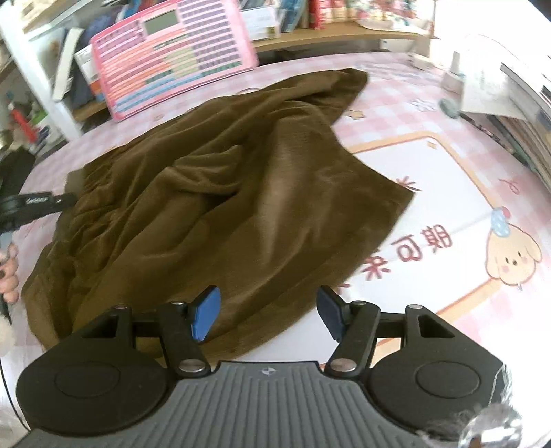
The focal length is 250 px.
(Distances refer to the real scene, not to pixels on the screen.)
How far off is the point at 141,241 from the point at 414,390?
8.39 inches

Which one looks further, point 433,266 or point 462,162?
point 462,162

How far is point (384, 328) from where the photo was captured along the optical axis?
0.081 m

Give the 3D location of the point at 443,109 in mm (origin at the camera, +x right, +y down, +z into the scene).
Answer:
(276, -187, 296)

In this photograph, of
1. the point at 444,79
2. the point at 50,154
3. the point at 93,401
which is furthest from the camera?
the point at 50,154

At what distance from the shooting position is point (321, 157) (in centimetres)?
24.2

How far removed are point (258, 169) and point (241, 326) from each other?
14.2 cm

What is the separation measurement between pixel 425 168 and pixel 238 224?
0.702 ft

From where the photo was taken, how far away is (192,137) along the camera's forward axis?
26.4 cm

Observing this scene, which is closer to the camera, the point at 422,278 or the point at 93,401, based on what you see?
the point at 93,401

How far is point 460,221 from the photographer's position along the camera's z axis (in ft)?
0.660

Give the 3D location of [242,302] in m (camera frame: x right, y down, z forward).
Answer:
(-0.017, 0.054, 0.185)

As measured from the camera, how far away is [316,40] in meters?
0.440

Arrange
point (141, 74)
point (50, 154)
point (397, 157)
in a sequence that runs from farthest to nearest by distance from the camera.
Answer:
point (50, 154)
point (141, 74)
point (397, 157)

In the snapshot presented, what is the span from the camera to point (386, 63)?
402 millimetres

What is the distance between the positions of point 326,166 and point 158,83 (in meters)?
0.395

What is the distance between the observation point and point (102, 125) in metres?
0.455

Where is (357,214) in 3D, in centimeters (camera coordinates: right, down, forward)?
(8.1, -1.3, 21.7)

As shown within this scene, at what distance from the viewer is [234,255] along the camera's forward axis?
8.18 inches

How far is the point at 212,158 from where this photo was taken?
0.801 feet

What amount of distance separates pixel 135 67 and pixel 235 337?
1.680ft

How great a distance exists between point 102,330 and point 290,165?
202mm
